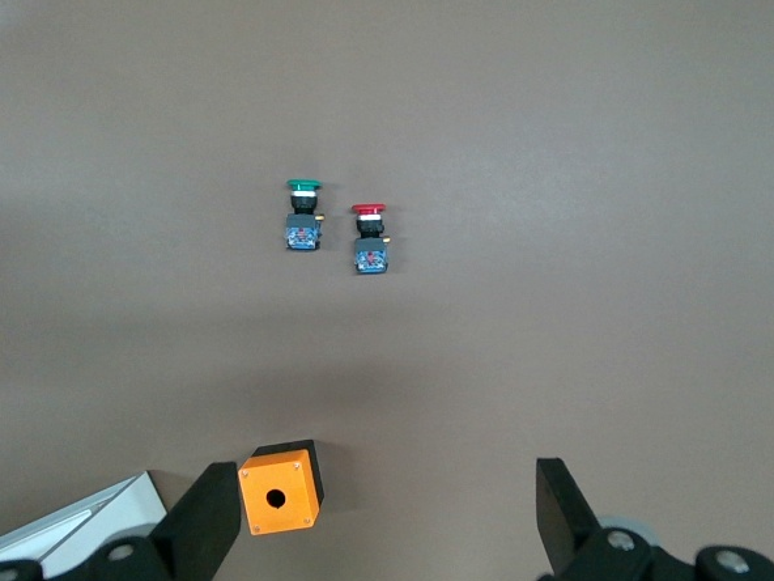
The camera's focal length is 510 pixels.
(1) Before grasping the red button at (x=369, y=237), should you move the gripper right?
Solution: No.
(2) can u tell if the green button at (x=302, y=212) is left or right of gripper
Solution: left
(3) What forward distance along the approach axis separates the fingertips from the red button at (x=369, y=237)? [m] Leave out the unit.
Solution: 0.419
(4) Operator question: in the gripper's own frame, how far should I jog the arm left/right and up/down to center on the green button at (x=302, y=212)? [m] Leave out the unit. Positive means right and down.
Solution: -0.119, -0.093
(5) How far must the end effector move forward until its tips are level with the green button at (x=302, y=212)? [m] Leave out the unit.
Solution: 0.421
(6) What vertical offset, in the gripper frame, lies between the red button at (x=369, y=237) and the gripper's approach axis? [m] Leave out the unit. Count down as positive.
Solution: -0.065
